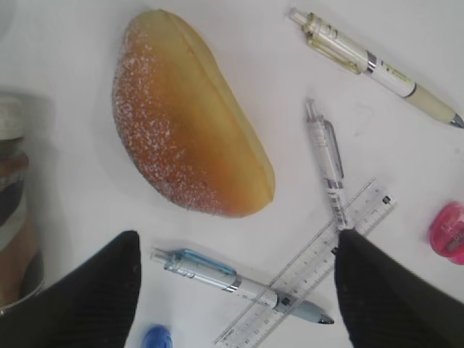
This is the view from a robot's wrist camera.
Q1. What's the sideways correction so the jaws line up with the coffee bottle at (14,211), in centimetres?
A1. 10.9 centimetres left.

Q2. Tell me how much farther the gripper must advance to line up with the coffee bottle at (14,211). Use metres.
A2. ~0.053 metres.

